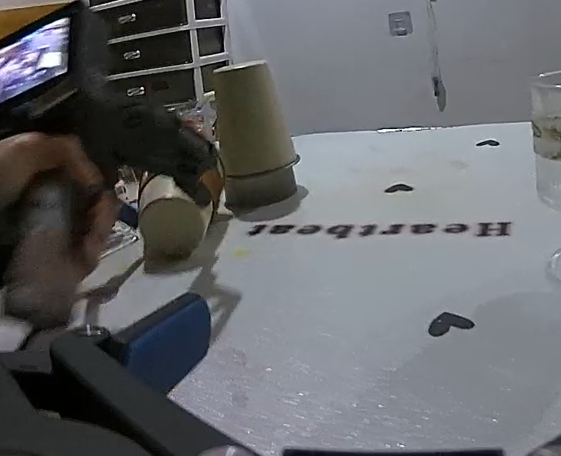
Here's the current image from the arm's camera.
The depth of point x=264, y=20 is 138.8 cm.
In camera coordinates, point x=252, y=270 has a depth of 41.0 cm.
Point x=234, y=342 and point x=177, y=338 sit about 20.6 cm from each other.
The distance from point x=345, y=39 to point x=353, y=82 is 10.8 cm.
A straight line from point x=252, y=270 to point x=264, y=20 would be 112.5 cm long.
